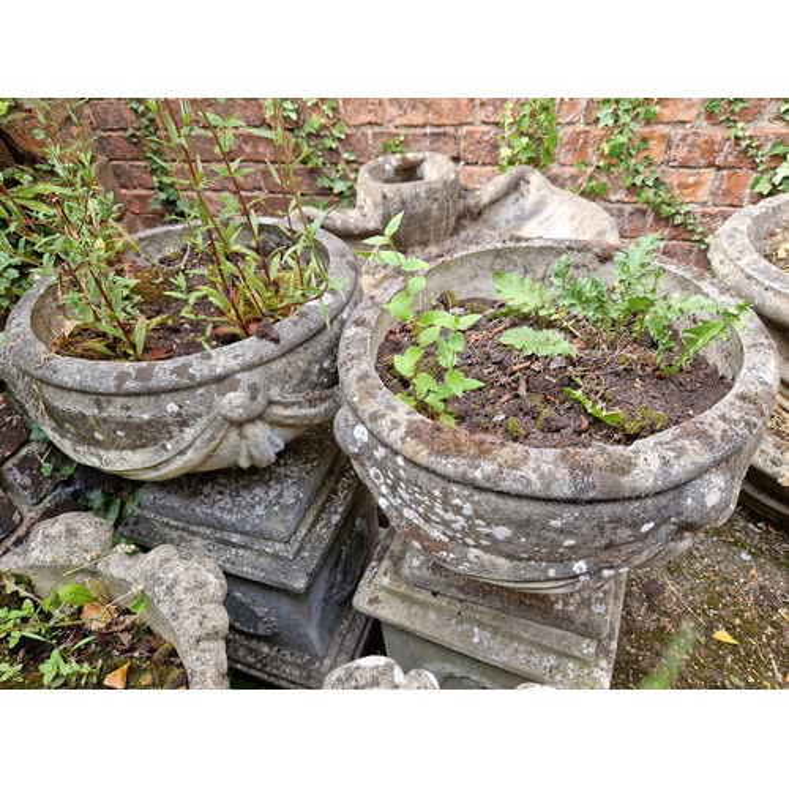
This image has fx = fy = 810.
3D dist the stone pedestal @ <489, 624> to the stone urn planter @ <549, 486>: 0.370 m
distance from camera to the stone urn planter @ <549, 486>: 0.901 m
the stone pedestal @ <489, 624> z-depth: 1.187 m
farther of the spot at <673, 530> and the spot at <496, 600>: The spot at <496, 600>
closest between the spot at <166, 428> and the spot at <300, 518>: The spot at <166, 428>
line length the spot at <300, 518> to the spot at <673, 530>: 0.607 m
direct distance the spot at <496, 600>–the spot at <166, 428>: 0.530 m
